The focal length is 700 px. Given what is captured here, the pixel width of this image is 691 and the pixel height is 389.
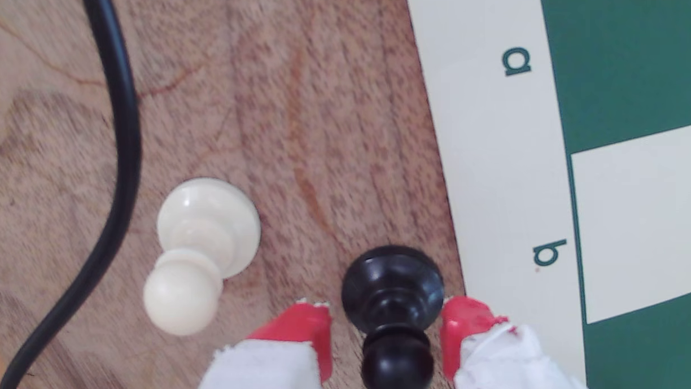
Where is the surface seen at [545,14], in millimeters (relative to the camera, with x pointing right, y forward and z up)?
(32, 107, 29)

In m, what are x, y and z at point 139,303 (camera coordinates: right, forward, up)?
(-0.041, 0.131, -0.022)

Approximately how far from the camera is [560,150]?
4.59 inches

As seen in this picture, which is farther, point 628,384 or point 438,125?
point 628,384

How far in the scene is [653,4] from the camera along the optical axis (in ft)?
0.347

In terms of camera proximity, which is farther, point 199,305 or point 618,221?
point 618,221

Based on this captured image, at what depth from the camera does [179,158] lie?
0.119 meters

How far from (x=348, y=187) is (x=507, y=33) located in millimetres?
38

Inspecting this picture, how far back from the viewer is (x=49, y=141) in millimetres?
118

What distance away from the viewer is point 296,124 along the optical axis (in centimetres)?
11.6

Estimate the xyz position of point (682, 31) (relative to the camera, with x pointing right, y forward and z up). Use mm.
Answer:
(59, 107, 28)

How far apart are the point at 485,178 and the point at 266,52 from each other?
0.043m

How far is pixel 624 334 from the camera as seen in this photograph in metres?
0.133

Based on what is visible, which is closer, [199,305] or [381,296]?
[199,305]

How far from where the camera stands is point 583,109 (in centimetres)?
11.3

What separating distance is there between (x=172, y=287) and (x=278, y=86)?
0.125ft

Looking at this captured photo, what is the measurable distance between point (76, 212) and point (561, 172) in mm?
89

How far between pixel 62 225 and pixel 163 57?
0.131ft

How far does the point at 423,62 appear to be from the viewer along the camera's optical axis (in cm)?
11.1

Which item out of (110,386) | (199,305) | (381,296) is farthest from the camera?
(110,386)

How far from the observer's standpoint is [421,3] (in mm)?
107

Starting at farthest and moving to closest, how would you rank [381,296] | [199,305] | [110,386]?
[110,386]
[381,296]
[199,305]
